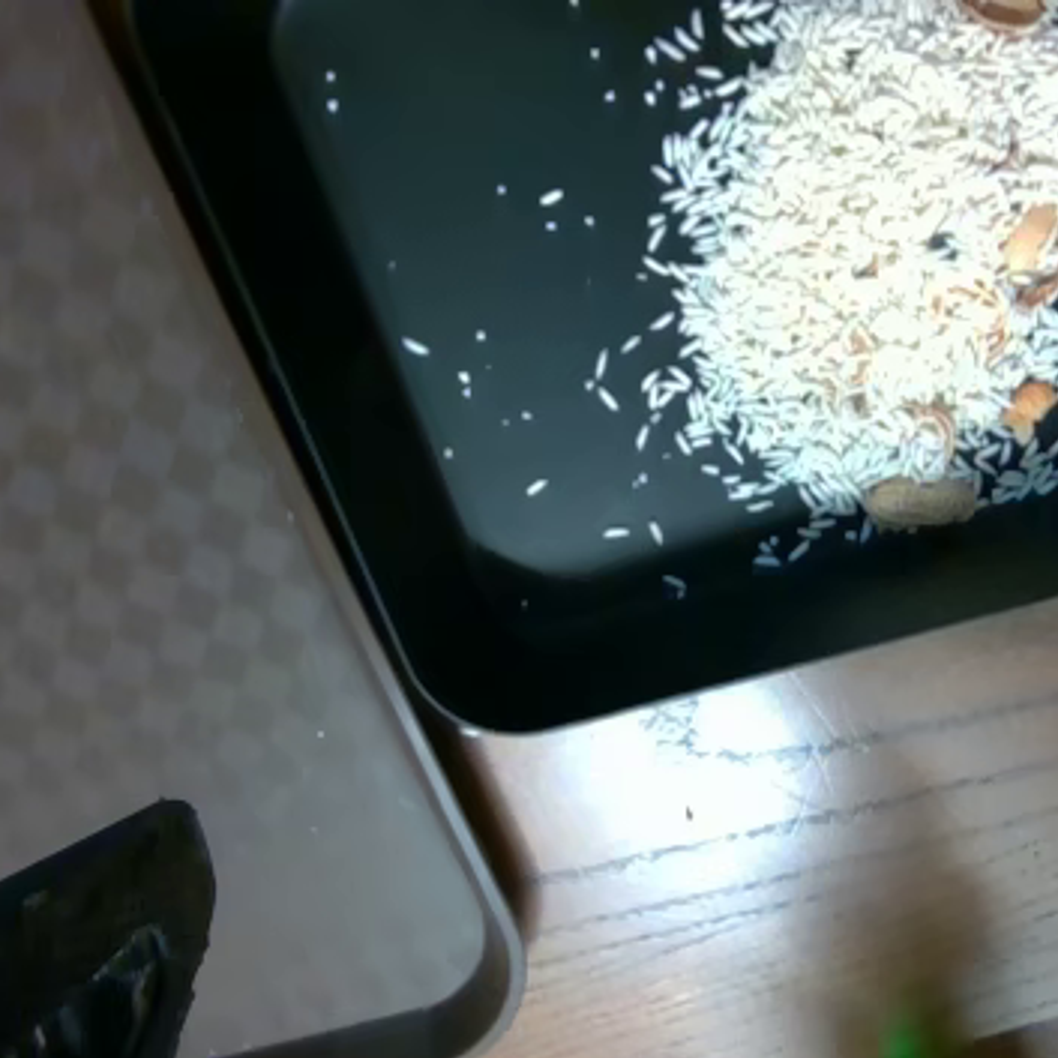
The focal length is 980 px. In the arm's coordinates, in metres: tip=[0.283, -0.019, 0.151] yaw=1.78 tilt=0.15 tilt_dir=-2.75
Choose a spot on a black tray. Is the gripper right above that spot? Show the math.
Black tray: at (370, 244)
Where the gripper would land: (697, 491)
Error right in the picture ≈ -0.081 m
Error up in the picture ≈ 0.061 m
Picture right, in the arm's axes = (cos(yaw), sin(yaw)) = (cos(1.78), sin(1.78)) = (-0.208, 0.978)
Picture up, in the arm's axes = (-sin(yaw), cos(yaw)) = (-0.978, -0.208)
Move = error right * picture right + error up * picture up = -0.081 * (-0.208, 0.978) + 0.061 * (-0.978, -0.208) = (-0.043, -0.092) m
Target = tip + move = (0.283, -0.019) + (-0.043, -0.092) = (0.240, -0.111) m
Length of the move = sqrt((-0.043)^2 + (-0.092)^2) = 0.102 m
Lined up (within 0.02 m)? 0.102 >= 0.02, so no
